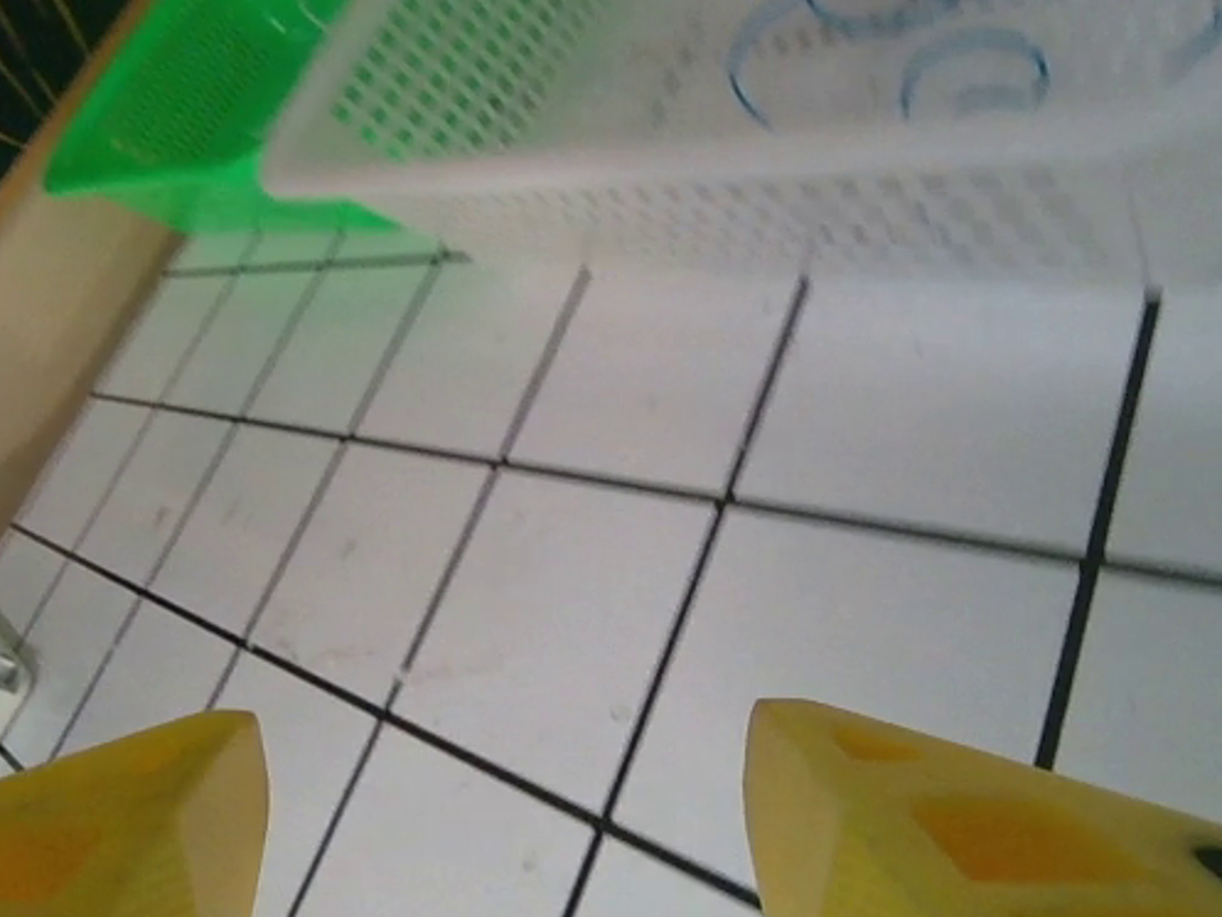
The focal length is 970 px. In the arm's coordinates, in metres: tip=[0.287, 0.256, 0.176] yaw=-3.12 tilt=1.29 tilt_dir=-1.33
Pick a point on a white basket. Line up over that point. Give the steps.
White basket: at (733, 33)
Going straight down, the gripper lands: below the image
Offset right in the image ~ 0.023 m
Offset up in the image ~ 0.354 m
Image right, in the arm's axes = (cos(yaw), sin(yaw)) = (cos(-3.12), sin(-3.12)) = (-1.000, -0.022)
Image up, in the arm's axes = (-sin(yaw), cos(yaw)) = (0.022, -1.000)
Move = offset right * image right + offset up * image up = 0.023 * (-1.000, -0.022) + 0.354 * (0.022, -1.000) = (-0.015, -0.355) m
New position = tip + move = (0.287, 0.256) + (-0.015, -0.355) = (0.272, -0.099) m
Distance to move = sqrt((-0.015)**2 + (-0.355)**2) = 0.355 m
Already lined up (within 0.02 m)? 0.355 >= 0.02, so no
